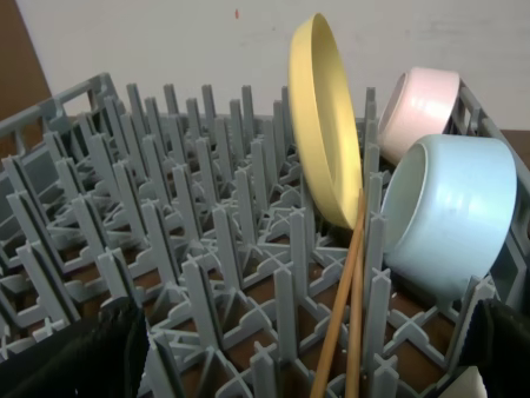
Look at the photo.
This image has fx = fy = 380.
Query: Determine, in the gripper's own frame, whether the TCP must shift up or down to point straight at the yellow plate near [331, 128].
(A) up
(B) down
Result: B
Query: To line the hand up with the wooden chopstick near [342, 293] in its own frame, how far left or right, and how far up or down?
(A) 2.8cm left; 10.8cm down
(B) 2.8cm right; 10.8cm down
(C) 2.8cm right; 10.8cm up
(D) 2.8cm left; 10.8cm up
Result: B
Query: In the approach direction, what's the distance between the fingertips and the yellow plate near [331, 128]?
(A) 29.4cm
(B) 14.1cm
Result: A
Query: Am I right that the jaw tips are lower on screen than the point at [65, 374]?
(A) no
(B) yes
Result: A
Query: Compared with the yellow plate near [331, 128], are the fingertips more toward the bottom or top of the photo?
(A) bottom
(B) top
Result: A
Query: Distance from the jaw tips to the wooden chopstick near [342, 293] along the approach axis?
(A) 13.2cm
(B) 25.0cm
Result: A
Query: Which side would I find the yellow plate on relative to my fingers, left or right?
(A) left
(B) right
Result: B
